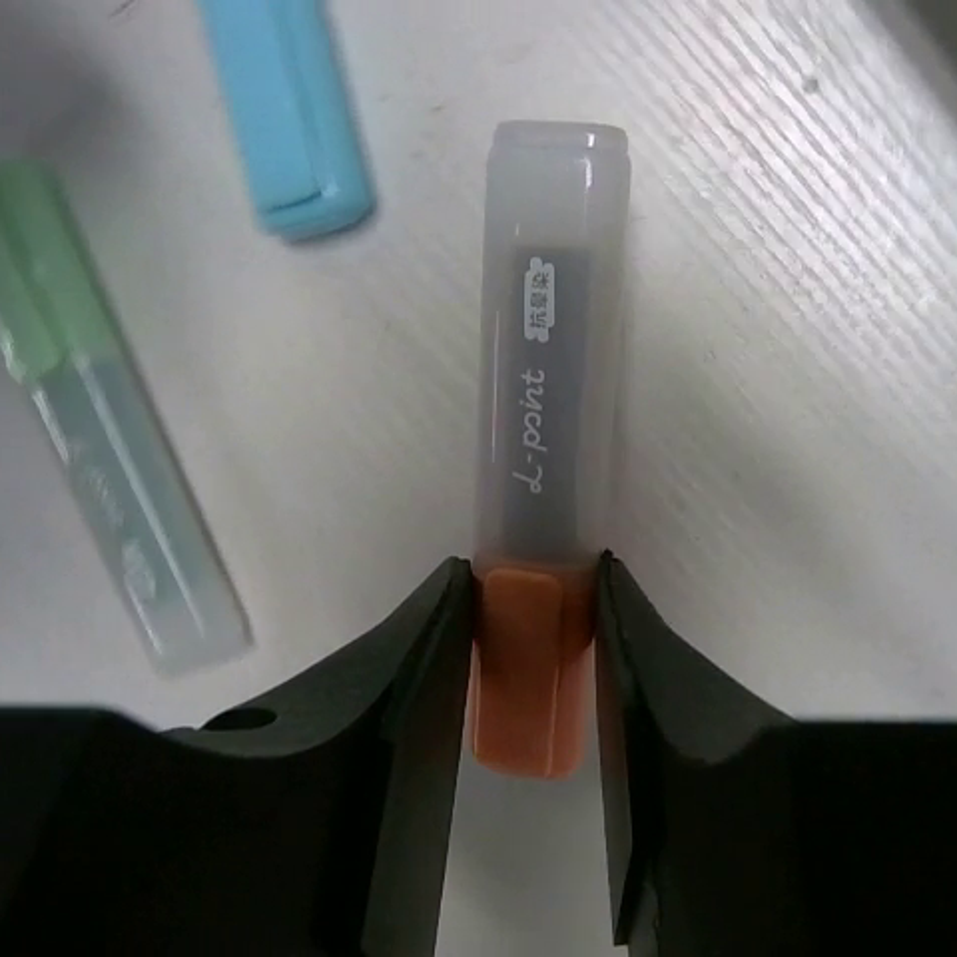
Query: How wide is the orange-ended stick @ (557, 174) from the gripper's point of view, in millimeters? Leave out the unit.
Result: 23
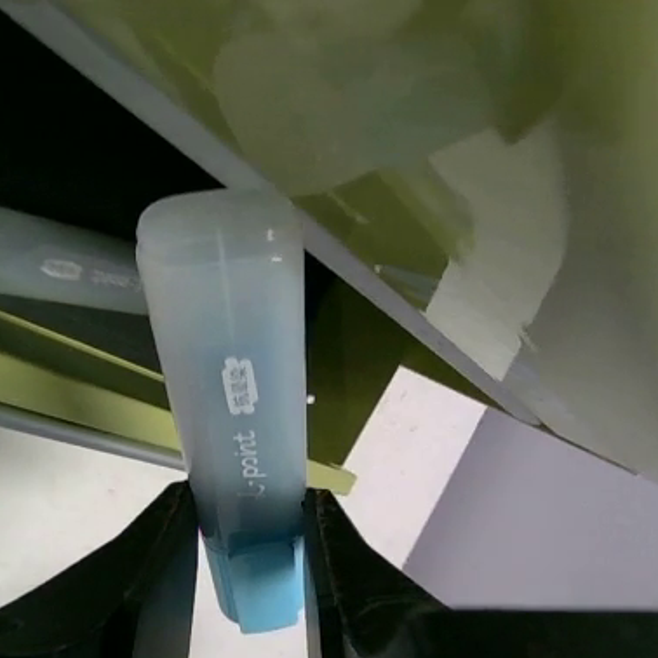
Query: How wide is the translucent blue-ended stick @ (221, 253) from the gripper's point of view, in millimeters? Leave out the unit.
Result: 23
